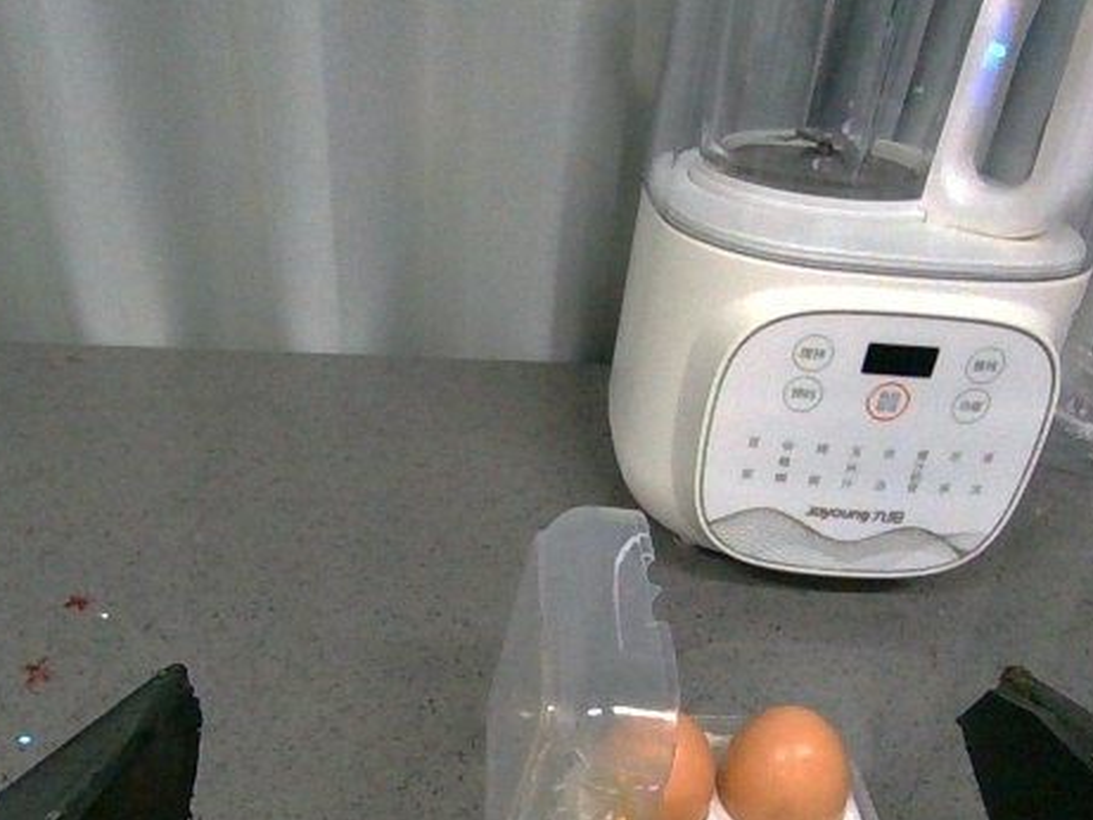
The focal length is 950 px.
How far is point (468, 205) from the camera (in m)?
0.650
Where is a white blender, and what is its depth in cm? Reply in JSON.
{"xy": [892, 103], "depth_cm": 47.1}
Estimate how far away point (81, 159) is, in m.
0.621
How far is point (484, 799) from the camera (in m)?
0.362
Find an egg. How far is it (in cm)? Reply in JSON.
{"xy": [781, 783], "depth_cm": 31.1}
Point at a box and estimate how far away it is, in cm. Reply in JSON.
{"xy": [586, 655], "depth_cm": 22.7}
